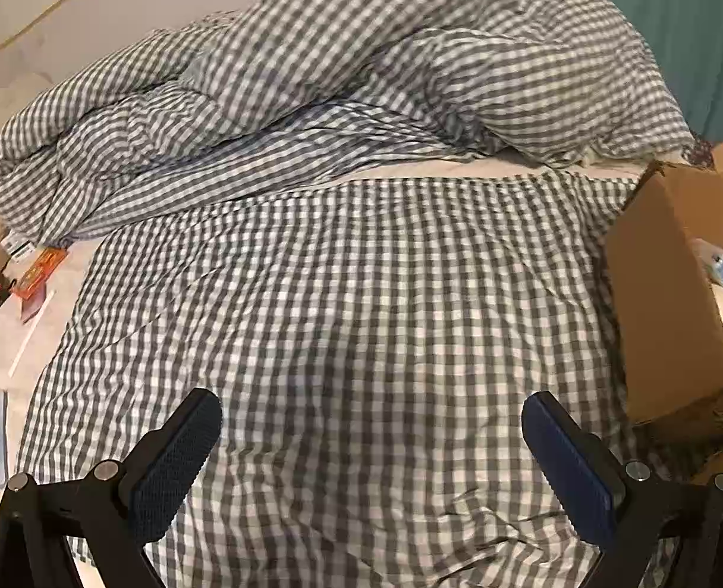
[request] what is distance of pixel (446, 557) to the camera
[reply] about 21.5 centimetres
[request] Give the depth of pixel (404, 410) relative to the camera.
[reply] about 30.9 centimetres
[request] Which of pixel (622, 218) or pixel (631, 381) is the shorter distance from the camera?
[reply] pixel (631, 381)
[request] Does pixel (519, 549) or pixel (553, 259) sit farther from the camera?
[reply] pixel (553, 259)
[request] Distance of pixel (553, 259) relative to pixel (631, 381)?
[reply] about 17.3 centimetres
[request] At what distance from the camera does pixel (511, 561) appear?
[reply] about 20.7 centimetres
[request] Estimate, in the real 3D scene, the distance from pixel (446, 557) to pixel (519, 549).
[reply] about 5.8 centimetres
